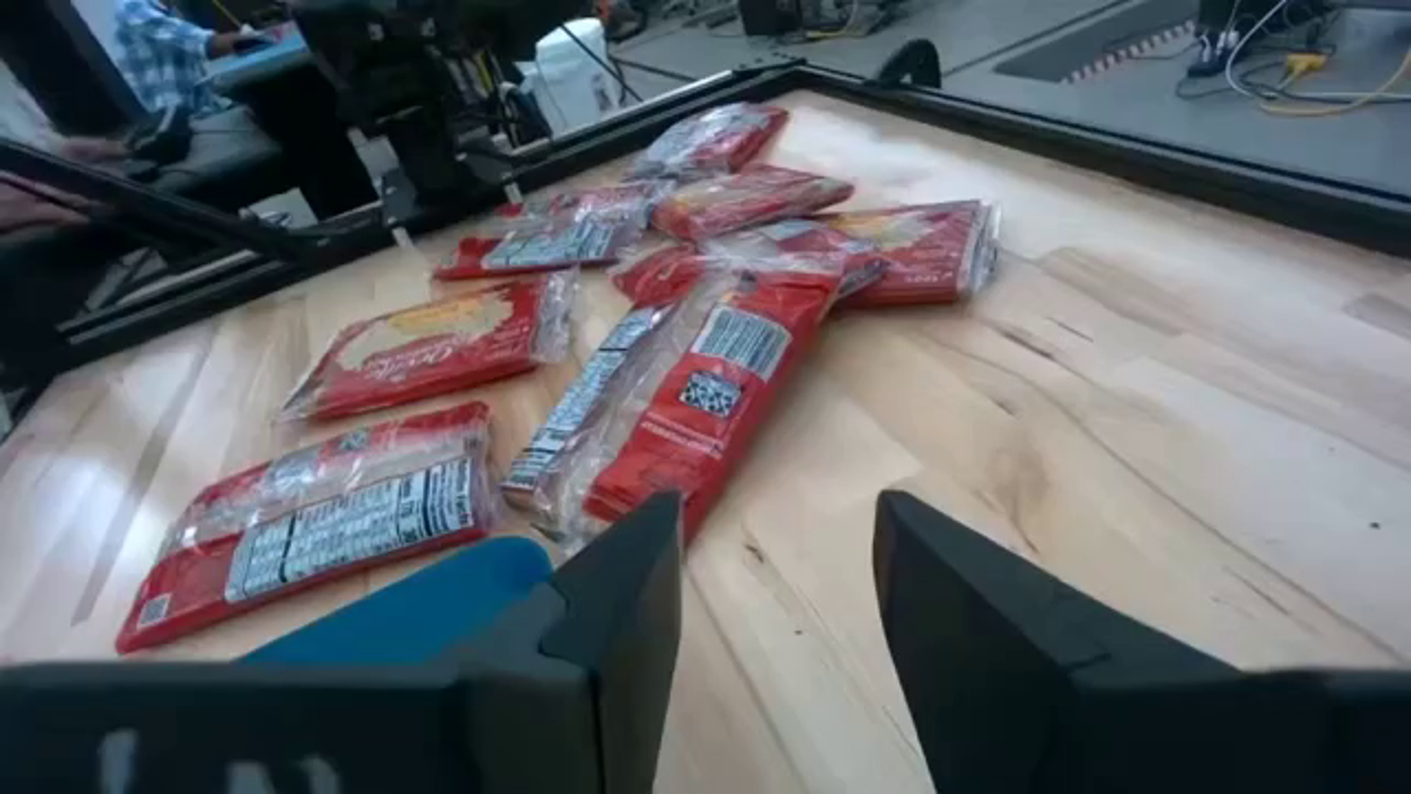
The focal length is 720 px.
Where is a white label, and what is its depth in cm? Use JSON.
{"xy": [741, 338], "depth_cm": 32.1}
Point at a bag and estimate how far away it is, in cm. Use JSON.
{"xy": [380, 497], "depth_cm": 32.6}
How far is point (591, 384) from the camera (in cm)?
33.3
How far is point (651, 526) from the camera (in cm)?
9.1
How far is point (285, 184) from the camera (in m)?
0.698
